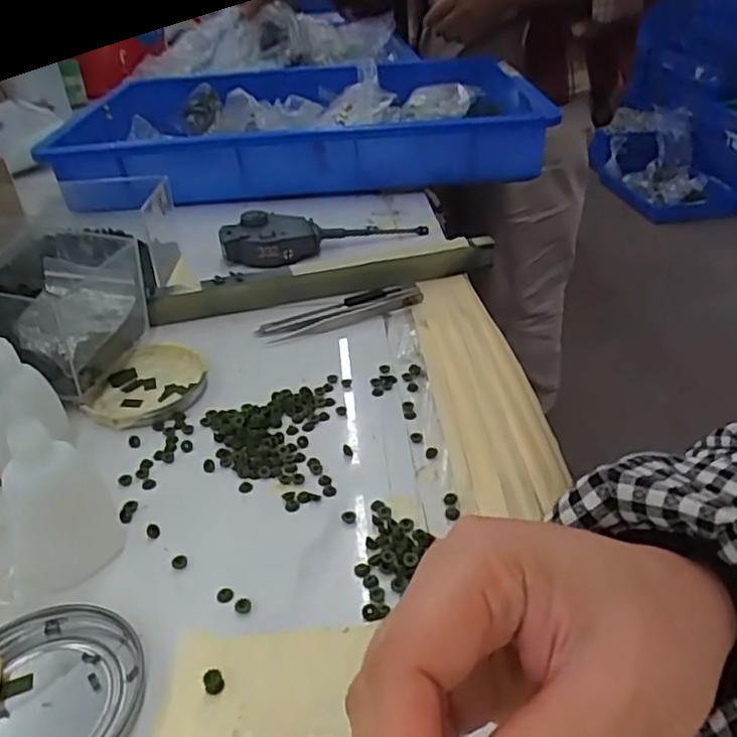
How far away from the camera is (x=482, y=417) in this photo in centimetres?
38.4

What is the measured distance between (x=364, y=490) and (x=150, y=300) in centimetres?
24.5

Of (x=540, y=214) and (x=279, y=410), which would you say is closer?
(x=279, y=410)

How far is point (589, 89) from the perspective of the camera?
3.323 feet

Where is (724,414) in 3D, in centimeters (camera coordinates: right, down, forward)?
(104.2, 13.4, 191.3)

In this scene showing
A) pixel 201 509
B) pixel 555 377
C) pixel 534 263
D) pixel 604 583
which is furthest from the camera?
pixel 555 377

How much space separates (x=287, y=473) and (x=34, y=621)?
0.135 metres

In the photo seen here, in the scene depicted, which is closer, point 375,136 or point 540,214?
point 375,136

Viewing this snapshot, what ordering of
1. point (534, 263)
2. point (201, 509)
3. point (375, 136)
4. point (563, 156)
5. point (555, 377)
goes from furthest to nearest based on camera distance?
point (555, 377)
point (534, 263)
point (563, 156)
point (375, 136)
point (201, 509)

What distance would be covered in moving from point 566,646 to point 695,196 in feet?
9.314

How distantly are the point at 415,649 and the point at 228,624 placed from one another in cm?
16.2

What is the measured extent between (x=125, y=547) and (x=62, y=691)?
7.2cm

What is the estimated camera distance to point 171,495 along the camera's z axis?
1.144 ft

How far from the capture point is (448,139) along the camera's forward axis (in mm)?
657

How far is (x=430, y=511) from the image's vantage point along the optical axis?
330mm

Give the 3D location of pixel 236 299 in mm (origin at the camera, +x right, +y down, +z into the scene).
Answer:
(-103, -53, 506)

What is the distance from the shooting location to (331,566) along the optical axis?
30.8cm

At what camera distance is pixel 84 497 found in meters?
0.303

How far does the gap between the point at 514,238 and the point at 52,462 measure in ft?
3.205

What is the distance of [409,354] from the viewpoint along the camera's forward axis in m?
0.451

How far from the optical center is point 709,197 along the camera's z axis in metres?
2.559

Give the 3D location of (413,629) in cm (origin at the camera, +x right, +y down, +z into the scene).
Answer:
(1.0, 6.0, 15.1)
